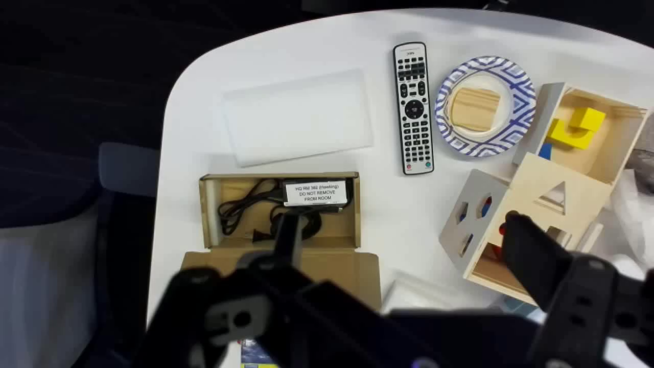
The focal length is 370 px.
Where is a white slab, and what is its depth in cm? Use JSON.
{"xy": [299, 118], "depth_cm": 62.1}
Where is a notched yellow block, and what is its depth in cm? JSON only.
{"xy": [566, 136], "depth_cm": 58.0}
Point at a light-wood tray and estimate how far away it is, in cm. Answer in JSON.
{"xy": [602, 154], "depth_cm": 60.4}
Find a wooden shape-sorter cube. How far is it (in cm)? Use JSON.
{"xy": [531, 177], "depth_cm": 49.7}
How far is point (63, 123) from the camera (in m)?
1.50
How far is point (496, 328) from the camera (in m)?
0.09
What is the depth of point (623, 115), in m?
0.58
